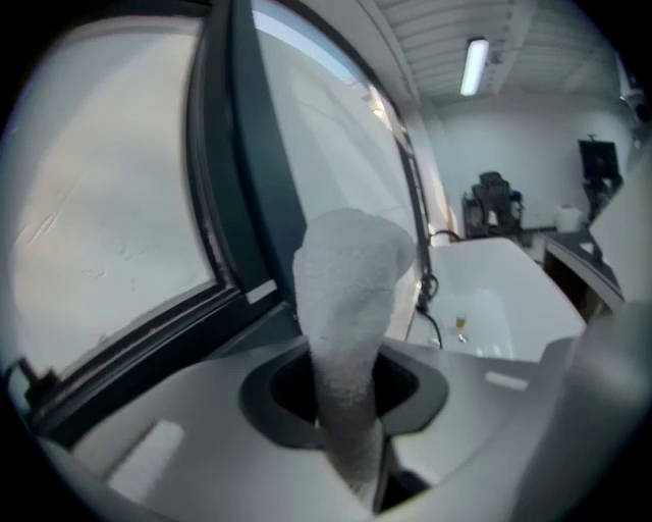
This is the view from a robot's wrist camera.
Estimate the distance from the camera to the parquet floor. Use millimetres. I don't see the parquet floor anywhere in the frame.
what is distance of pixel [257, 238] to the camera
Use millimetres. Looks like 131 millimeters.
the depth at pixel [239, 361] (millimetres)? I'd estimate 61 millimeters.
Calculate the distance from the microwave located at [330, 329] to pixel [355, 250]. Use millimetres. No microwave in view, so I can't say.
